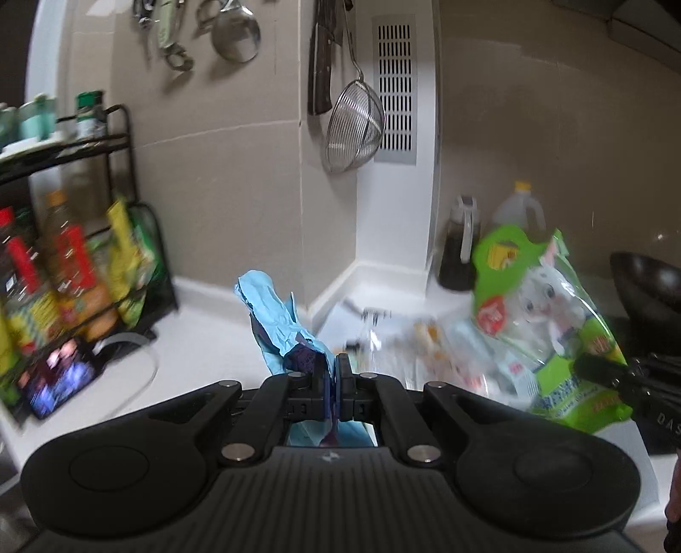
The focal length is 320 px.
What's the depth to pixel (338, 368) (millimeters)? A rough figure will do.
about 125 millimetres
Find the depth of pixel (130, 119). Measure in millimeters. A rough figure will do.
about 433 millimetres
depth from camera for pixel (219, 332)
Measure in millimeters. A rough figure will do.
about 534 millimetres
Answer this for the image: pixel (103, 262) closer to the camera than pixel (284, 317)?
no
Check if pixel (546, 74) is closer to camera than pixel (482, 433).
no
